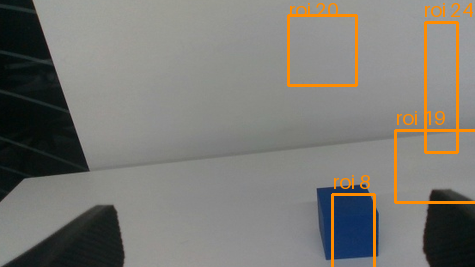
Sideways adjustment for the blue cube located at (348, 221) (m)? right: 0.078 m
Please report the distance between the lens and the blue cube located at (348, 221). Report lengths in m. 0.353 m
